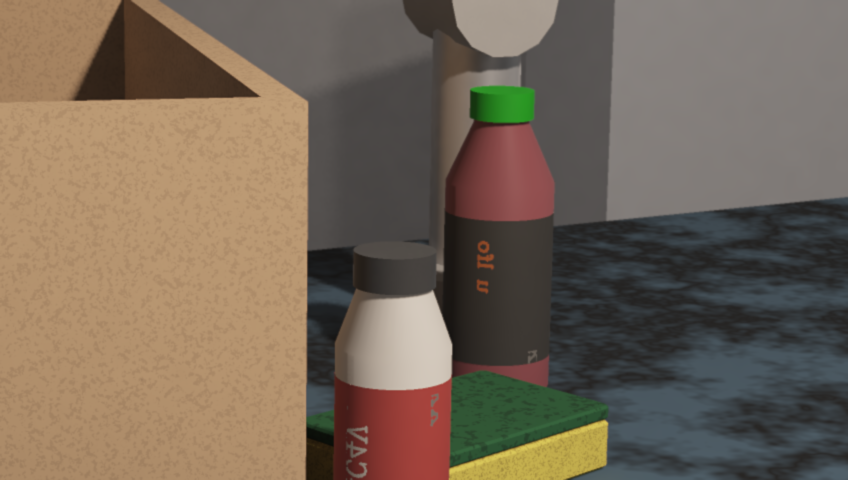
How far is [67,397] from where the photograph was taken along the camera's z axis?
703mm

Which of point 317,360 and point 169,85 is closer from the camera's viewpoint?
point 169,85

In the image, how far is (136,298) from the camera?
2.302 ft

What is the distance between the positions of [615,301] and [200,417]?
465mm

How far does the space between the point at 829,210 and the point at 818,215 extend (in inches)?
0.84

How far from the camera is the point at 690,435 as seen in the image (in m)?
0.90

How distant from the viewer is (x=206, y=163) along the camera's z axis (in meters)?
0.70

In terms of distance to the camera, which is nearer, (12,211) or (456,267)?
(12,211)

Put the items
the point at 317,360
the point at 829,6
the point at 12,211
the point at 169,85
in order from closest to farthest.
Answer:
1. the point at 12,211
2. the point at 169,85
3. the point at 317,360
4. the point at 829,6

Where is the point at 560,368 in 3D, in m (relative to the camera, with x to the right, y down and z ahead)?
(0.067, 0.063, 1.006)

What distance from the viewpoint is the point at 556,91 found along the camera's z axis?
2.37 metres

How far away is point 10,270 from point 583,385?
14.38 inches

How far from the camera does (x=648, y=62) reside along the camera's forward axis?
7.493 feet

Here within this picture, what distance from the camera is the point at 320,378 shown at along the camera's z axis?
0.98 meters

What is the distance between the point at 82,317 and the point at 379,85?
10.348ft

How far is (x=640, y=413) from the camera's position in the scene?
93.4 centimetres

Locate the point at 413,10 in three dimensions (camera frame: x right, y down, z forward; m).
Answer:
(-0.005, -0.119, 1.061)

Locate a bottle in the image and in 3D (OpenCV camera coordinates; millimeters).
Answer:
(499, 241), at (35, 1, 940)
